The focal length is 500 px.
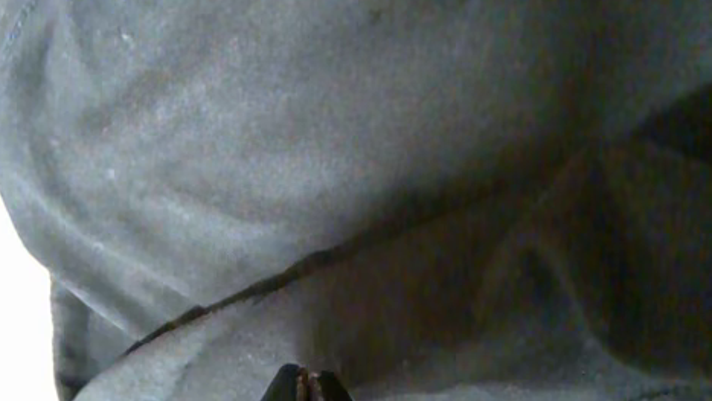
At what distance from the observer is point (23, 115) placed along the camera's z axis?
145 millimetres

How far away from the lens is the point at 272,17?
0.104m

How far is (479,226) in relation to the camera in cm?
10.2

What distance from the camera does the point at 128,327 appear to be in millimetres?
164

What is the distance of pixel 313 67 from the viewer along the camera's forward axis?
0.106 metres

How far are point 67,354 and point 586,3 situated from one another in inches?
7.39

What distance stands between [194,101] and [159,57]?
0.050 feet

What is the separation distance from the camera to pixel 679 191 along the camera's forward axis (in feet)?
0.283

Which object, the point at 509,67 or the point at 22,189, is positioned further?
the point at 22,189

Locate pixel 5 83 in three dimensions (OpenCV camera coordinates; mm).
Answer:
(-105, -35, 140)

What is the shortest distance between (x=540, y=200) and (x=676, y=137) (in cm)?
2.3

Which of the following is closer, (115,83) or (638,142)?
(638,142)

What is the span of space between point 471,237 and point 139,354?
0.110 meters

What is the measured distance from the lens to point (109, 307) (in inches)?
6.46

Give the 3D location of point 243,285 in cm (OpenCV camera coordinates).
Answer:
(-3.2, 2.4, 13.7)

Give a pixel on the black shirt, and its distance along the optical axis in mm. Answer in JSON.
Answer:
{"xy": [401, 141], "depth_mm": 106}

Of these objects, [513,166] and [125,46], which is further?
[125,46]

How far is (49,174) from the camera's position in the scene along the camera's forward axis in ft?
0.495
